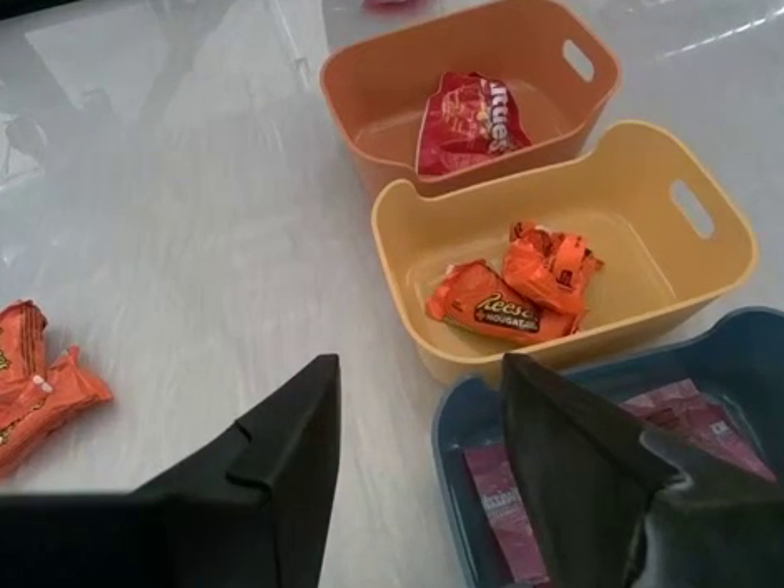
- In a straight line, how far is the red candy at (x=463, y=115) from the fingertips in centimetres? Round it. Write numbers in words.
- twenty-six centimetres
